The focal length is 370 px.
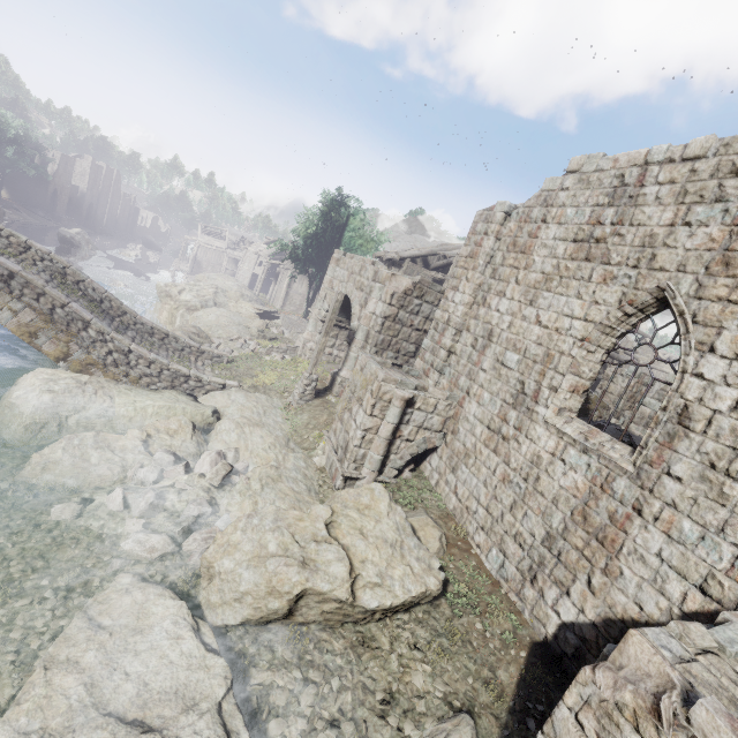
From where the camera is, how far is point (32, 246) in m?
14.0

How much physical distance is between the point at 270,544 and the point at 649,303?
8469 mm

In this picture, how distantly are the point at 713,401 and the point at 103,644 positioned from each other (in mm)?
10294

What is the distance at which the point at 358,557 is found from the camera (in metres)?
6.68

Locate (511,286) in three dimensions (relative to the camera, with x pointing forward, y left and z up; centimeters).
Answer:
(1016, -392, 227)

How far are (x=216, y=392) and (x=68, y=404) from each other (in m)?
4.50

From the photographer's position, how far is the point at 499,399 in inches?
380

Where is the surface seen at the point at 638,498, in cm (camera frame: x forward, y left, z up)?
(641, -468, -225)

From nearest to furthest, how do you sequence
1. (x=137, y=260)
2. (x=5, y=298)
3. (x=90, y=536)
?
(x=90, y=536), (x=5, y=298), (x=137, y=260)

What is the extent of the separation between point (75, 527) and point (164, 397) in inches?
215

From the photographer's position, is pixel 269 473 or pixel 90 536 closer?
pixel 90 536

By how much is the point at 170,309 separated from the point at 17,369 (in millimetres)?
14887

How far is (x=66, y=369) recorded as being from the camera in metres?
12.7

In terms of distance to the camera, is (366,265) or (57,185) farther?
(57,185)

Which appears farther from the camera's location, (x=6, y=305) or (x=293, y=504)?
(x=6, y=305)

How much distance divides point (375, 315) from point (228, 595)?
1155cm

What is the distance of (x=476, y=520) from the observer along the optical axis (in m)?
9.23

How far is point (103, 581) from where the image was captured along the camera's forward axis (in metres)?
7.09

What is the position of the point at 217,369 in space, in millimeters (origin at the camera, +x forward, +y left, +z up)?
(17703, 7275, -28)

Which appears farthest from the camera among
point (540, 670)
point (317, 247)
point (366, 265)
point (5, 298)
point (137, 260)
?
point (137, 260)

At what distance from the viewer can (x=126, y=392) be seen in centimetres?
1272

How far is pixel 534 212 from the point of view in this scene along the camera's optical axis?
10023mm

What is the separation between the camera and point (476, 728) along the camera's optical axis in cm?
573
